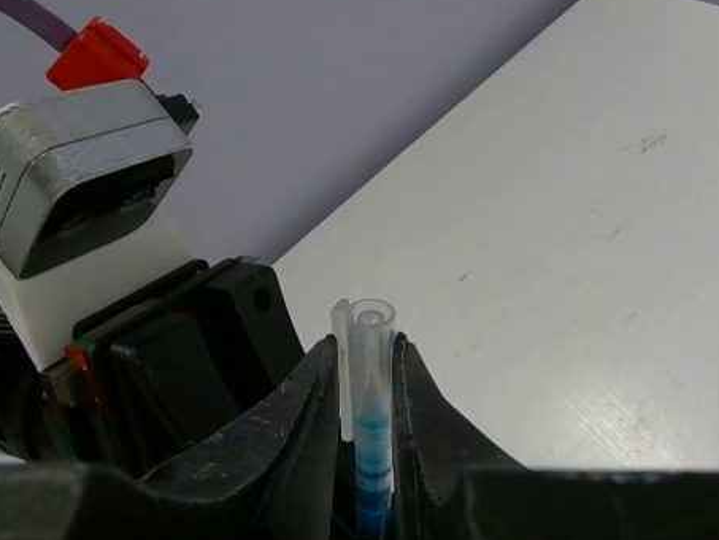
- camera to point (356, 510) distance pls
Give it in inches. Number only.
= 6.9
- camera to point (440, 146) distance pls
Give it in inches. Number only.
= 28.8
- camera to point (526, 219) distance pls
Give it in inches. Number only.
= 23.7
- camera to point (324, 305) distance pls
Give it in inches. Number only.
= 26.9
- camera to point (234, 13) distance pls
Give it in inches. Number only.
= 24.8
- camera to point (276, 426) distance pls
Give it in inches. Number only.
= 3.7
